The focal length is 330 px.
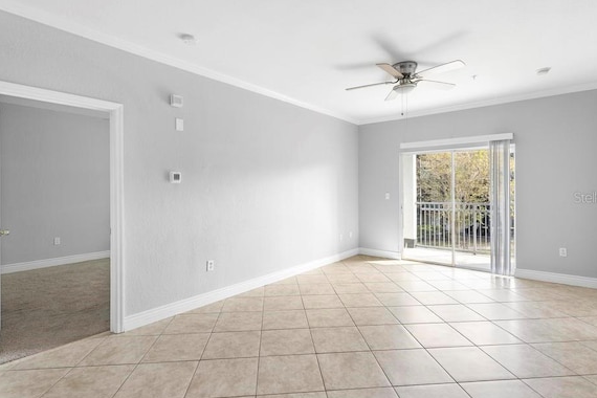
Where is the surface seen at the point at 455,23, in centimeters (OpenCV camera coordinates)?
(131, -147, 274)

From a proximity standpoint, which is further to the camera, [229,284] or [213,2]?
[229,284]

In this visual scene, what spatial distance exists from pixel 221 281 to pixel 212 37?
269 cm

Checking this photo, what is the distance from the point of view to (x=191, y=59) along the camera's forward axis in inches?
137

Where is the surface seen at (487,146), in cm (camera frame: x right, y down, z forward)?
(299, -84, 517)

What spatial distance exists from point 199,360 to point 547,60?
4544mm

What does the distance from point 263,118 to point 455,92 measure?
2772mm

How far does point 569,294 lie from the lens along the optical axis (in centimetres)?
408

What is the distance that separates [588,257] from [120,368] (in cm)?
559

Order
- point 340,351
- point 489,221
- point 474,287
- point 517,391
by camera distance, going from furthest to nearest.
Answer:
point 489,221 > point 474,287 > point 340,351 > point 517,391

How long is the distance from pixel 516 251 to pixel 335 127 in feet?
11.6

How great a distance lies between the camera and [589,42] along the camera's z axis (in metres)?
3.10

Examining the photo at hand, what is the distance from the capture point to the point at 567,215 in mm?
4529

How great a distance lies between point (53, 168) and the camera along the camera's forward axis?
5.77 m

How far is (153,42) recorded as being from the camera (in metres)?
3.10

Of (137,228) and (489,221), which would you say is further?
(489,221)

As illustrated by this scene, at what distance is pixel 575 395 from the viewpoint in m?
2.11

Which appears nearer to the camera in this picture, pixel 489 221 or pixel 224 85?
pixel 224 85

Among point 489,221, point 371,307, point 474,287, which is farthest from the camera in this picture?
point 489,221

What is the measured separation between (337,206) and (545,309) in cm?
337

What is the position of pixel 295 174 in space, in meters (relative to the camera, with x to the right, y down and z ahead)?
(-0.04, -0.39, 5.14)

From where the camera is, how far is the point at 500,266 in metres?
5.03

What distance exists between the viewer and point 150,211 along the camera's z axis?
3285mm
